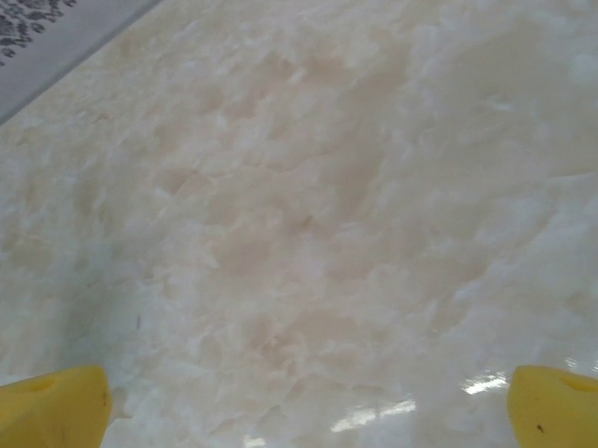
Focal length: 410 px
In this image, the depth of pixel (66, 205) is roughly 0.427 m.
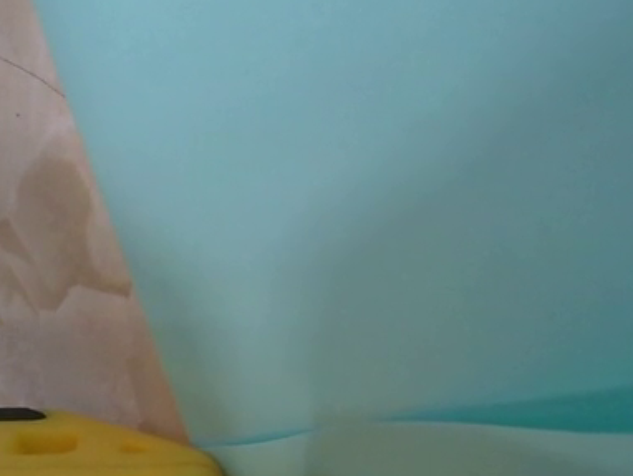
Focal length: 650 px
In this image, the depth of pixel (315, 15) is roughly 0.072 m.
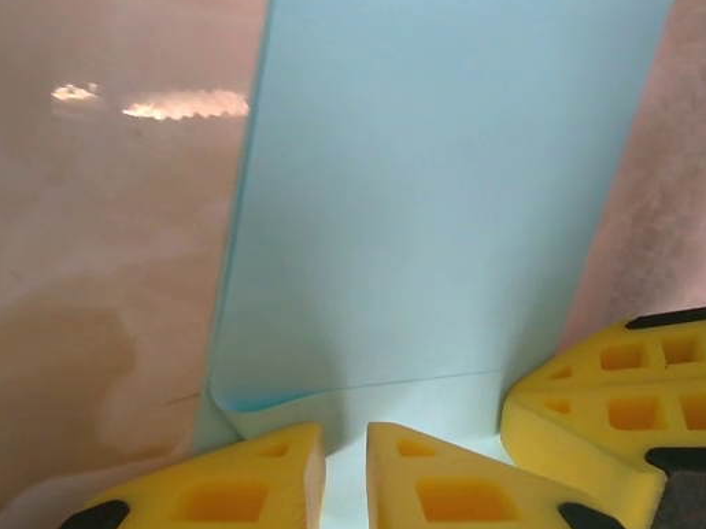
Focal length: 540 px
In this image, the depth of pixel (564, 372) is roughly 0.130 m.
